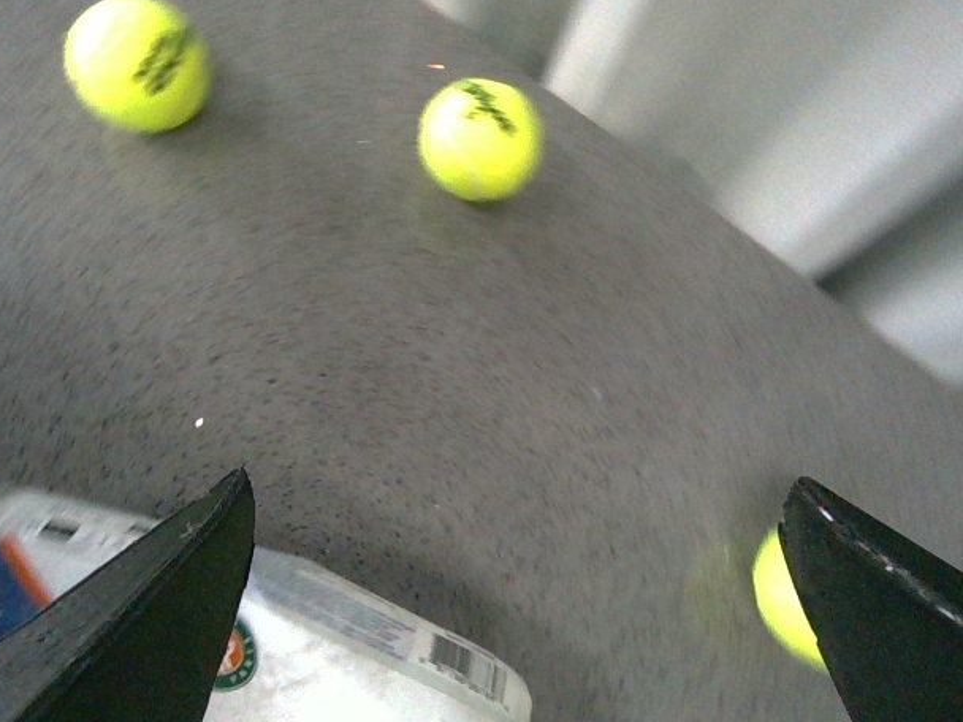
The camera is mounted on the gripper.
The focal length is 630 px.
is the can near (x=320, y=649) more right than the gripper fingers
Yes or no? No
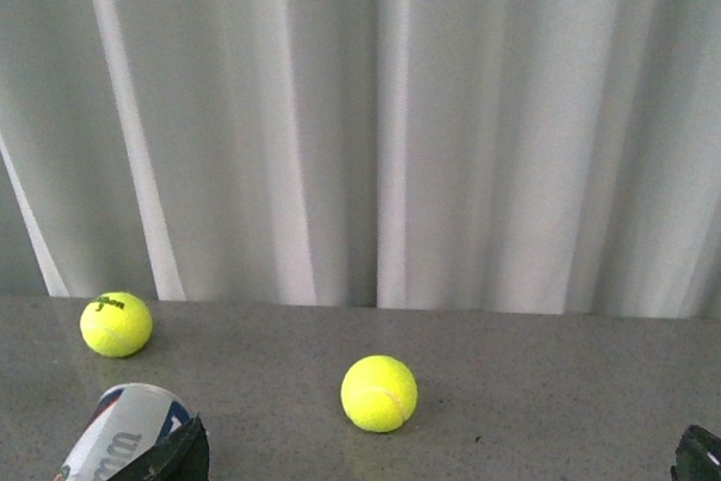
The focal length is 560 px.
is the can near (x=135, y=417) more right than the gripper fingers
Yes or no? No
